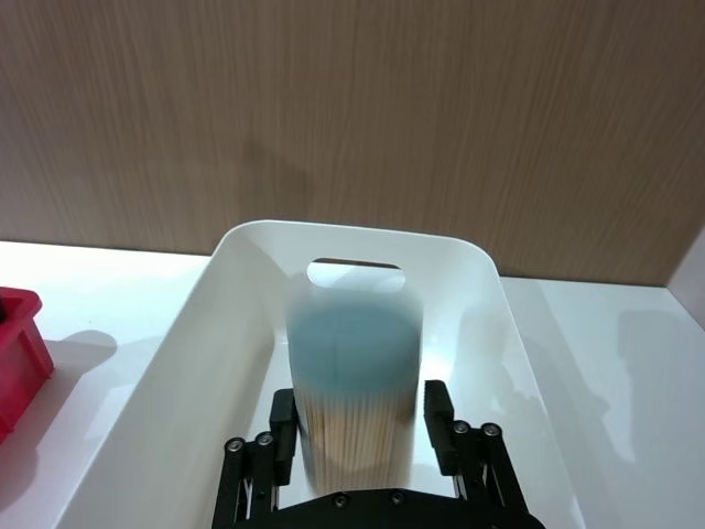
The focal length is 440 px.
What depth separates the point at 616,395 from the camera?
0.370m

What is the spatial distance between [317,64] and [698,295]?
17.68 inches

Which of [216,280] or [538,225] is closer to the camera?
[216,280]

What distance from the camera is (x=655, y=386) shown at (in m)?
0.380

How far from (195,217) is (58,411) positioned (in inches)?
8.75

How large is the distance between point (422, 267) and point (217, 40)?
0.256 m

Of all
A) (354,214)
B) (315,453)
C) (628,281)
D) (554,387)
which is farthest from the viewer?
(628,281)

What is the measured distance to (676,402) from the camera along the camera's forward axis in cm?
36.6

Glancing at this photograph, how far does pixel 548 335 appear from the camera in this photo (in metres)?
0.424

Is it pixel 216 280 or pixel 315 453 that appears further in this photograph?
pixel 216 280

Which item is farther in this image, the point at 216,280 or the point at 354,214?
the point at 354,214

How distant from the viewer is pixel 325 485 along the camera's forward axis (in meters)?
0.147

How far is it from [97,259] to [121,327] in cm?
12.7

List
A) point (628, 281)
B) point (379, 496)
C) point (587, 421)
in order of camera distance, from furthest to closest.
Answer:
point (628, 281)
point (587, 421)
point (379, 496)

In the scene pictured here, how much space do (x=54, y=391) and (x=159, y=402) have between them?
175 millimetres

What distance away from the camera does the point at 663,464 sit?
1.049 ft

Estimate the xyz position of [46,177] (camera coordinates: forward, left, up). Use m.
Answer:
(0.444, 0.314, 0.090)

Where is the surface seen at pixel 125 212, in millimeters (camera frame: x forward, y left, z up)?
(465, 243, 57)

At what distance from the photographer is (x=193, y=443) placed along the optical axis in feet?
0.846

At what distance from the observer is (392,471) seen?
0.148 meters

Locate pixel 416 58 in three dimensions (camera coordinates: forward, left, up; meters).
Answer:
(0.366, -0.056, 0.175)

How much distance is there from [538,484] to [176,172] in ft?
1.322

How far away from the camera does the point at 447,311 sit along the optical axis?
1.162 feet
